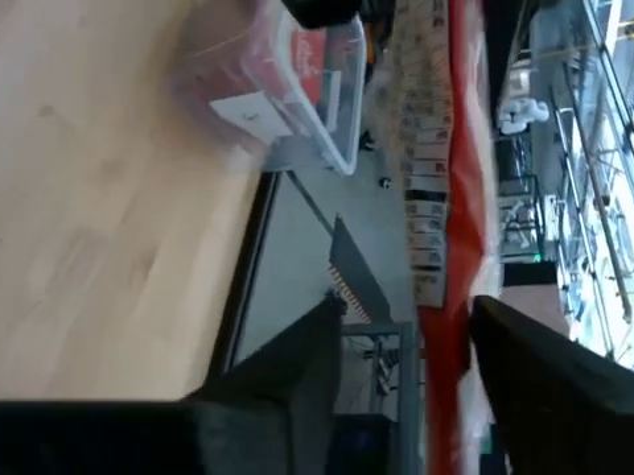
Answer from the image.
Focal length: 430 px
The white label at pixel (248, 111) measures 6.7 cm across.
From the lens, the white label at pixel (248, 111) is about 41.5 cm away.
